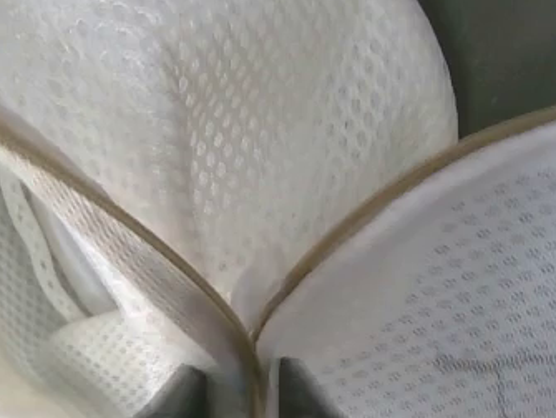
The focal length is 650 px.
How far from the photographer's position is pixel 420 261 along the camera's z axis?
162 mm

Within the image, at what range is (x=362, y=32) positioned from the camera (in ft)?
0.55

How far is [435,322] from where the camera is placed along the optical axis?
0.546ft

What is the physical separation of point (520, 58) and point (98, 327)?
137 mm

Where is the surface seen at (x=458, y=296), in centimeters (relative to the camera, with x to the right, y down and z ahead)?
(4.6, 2.2, 16.6)

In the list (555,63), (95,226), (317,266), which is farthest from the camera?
(555,63)

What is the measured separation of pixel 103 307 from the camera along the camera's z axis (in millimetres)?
188

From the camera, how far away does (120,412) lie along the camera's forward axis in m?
0.18

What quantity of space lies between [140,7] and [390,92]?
6.8cm

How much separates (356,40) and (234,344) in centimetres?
8.3

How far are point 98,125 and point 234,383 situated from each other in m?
0.06

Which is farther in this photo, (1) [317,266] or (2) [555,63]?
(2) [555,63]

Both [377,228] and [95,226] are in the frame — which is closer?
[95,226]

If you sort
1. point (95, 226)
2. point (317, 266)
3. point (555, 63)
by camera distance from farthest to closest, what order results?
point (555, 63)
point (317, 266)
point (95, 226)

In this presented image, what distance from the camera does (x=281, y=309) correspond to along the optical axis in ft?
0.47

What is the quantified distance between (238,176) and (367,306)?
0.146 ft

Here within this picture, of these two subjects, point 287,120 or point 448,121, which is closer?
point 287,120

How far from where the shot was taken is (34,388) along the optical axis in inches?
7.07

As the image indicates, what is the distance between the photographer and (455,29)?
18.3cm

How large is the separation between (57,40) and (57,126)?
17 mm

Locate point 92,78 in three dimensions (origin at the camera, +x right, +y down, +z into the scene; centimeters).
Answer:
(-3.8, -2.6, 13.4)

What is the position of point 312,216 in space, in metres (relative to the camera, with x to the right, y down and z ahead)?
(0.008, 0.002, 0.162)

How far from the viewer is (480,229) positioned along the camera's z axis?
162 mm
